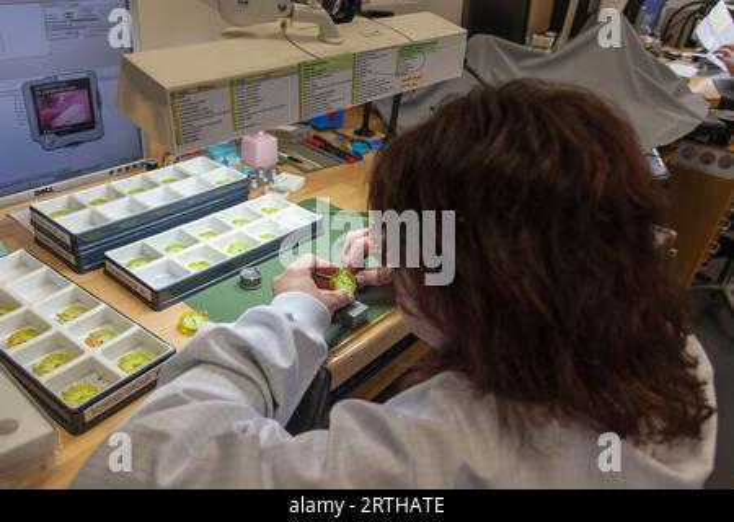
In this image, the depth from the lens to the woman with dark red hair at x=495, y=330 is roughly 0.663 m.
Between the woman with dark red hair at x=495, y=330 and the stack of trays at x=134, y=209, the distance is 0.524 m.
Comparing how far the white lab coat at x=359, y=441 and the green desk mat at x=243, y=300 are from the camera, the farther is the green desk mat.
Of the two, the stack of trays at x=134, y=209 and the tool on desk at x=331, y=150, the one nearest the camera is the stack of trays.
